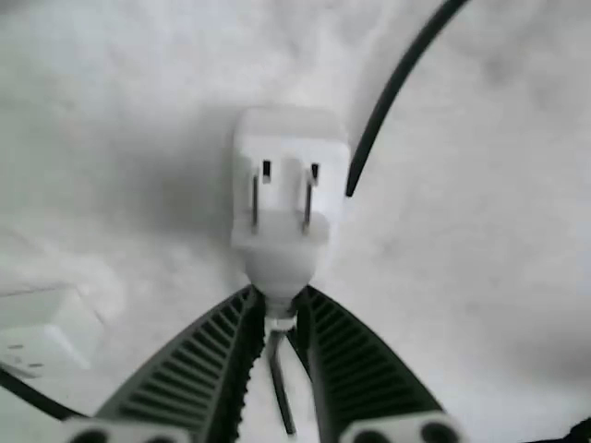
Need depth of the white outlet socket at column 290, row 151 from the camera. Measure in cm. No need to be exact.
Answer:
12cm
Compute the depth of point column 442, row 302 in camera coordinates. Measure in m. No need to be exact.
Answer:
0.18m
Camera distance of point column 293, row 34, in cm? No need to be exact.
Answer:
12cm
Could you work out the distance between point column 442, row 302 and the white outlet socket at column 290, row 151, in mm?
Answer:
103mm
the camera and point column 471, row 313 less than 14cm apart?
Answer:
no
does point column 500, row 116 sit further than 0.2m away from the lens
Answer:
no
